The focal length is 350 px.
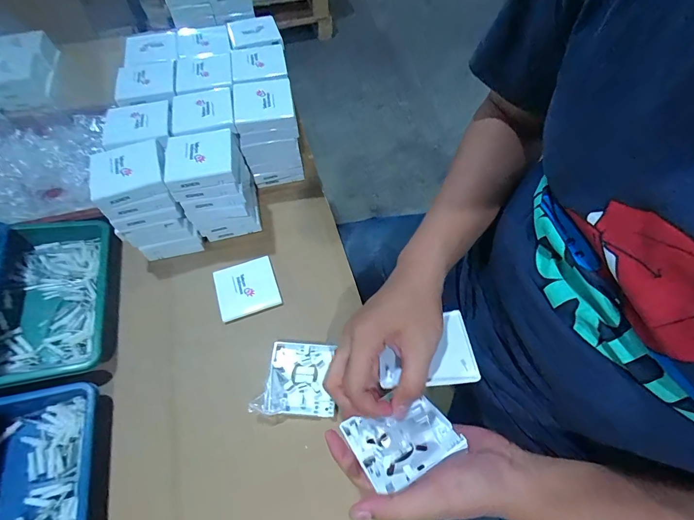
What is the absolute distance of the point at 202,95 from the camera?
0.510 metres

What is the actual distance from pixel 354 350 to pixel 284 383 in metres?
0.181

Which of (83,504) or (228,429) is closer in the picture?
(83,504)

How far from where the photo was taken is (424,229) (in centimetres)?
36.9

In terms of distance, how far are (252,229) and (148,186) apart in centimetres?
16.7

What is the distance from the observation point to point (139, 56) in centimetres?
53.9

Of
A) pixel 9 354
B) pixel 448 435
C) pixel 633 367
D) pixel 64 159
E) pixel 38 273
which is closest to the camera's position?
pixel 633 367

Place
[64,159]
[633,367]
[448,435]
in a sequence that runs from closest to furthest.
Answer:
[633,367], [448,435], [64,159]

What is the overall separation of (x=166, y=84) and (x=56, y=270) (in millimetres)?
314

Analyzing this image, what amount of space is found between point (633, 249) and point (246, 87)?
0.511m

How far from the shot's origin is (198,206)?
0.485m

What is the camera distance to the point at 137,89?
51.7 cm

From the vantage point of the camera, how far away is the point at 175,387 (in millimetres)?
488

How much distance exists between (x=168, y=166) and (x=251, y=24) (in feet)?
1.105

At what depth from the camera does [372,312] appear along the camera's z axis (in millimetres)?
316

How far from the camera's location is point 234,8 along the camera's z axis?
0.739 m

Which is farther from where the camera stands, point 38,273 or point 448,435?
point 38,273

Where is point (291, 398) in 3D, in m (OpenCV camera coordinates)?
(-0.069, 0.173, 0.439)

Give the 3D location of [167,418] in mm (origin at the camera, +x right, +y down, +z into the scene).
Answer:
(-237, 210, 466)

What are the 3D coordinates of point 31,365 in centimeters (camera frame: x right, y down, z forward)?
(-39.2, 13.1, 43.8)

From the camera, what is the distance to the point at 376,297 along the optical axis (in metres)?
0.345

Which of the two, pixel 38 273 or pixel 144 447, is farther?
pixel 38 273

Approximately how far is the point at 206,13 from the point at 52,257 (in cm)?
54.6
